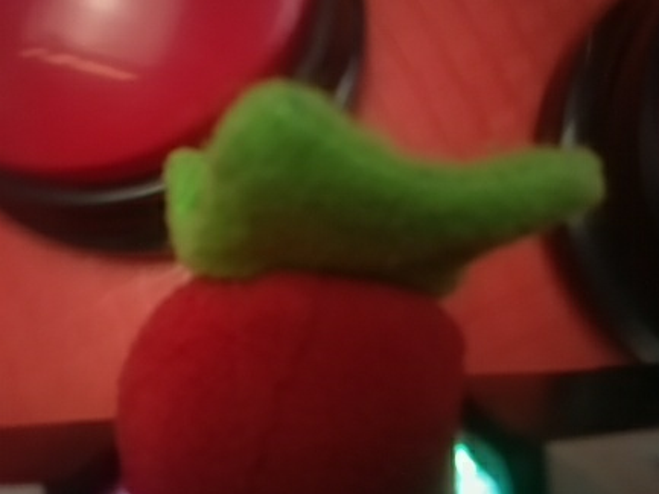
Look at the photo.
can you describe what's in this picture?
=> a blurry close-up of a red plush toy with a green stem-like top, in front of an orange-red surface with a shiny red button in a black ring and another dark round thing off to the right.
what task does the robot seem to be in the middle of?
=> handling a soft toy near some buttons
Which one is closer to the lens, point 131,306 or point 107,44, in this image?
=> Point 107,44.
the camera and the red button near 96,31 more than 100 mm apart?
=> No.
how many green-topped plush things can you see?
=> there's just one.
